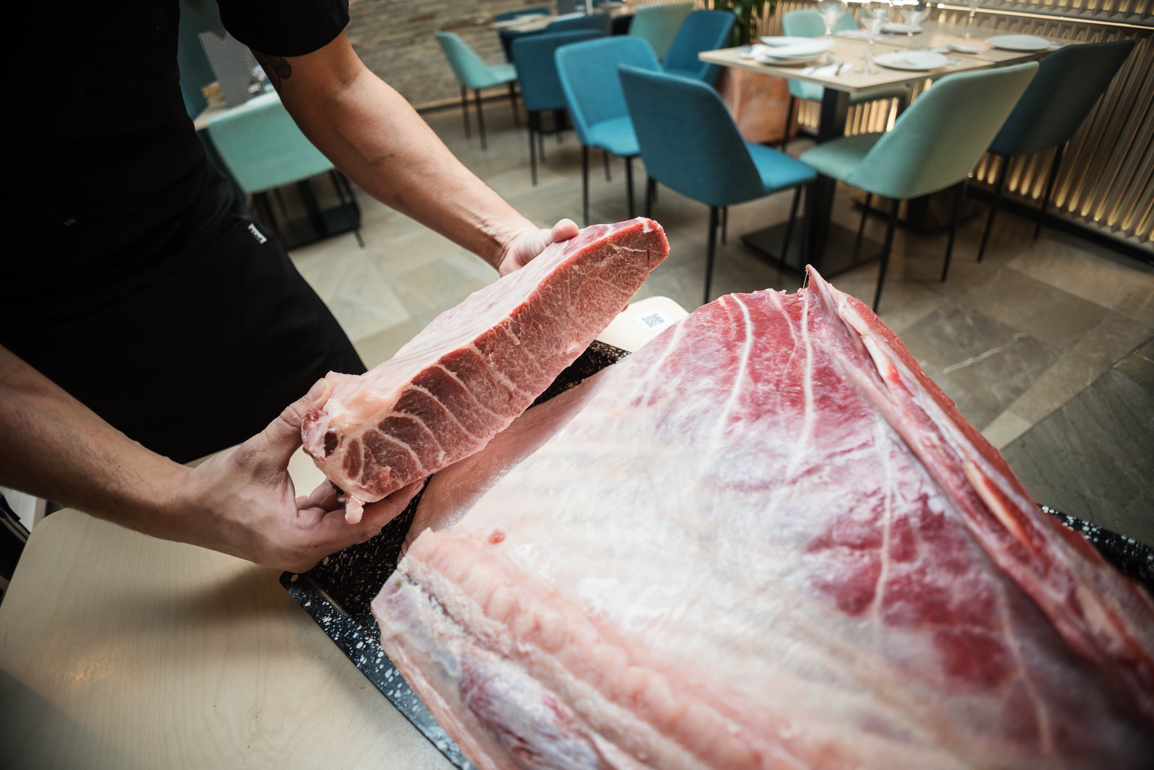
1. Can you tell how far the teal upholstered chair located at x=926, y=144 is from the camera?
1.740 m
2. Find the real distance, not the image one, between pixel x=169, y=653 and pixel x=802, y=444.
0.811 m
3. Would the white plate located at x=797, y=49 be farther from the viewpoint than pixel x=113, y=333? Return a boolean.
true
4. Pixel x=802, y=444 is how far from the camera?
0.708 m
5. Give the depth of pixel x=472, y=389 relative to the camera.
0.826 m
